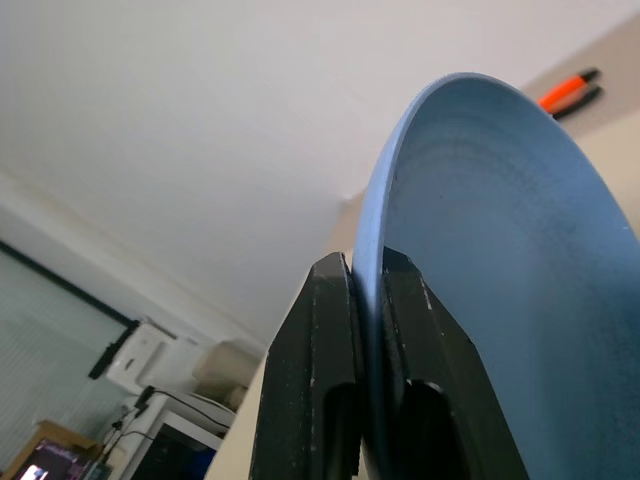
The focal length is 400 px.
* **the surface at [605, 428] to the surface at [459, 354] dist (centimetres):** 14
* **estimated depth of the surface at [394, 154] (centimetres):** 9
* **the surface at [65, 66]/the surface at [459, 354] farther from lens:** surface at [65, 66]
* **the surface at [557, 245] depth from viewpoint (centimetres):** 19
* **the surface at [605, 428] z-depth (centimetres):** 15
* **point-to-point distance the surface at [89, 89]–the surface at [394, 154] (centimetres):** 98
* **the surface at [89, 89] depth estimate (centimetres):** 86
* **the surface at [557, 245] → the surface at [65, 66] length (centimetres):** 99
